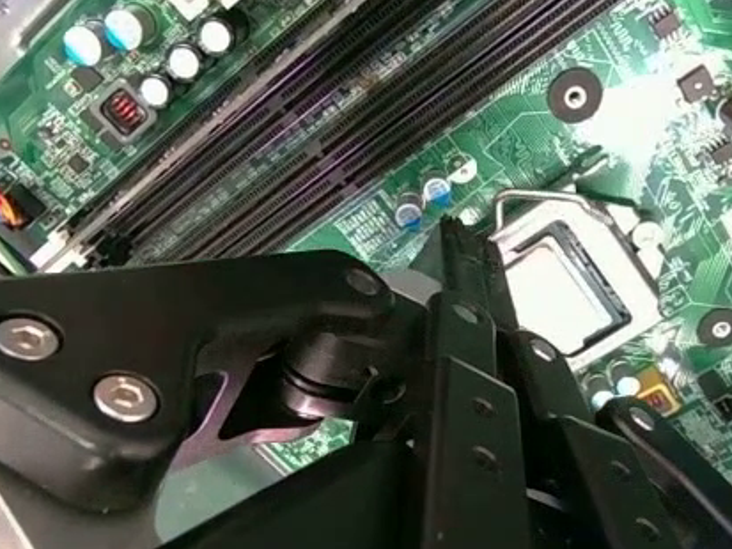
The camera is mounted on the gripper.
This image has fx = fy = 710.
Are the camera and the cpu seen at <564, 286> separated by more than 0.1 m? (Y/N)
Y
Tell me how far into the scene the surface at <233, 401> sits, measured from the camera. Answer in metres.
About 0.106 m from the camera.
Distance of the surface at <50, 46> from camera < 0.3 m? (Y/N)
Y
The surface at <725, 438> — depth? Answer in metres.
Maybe 0.195 m.
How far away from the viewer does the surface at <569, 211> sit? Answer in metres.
About 0.163 m from the camera.
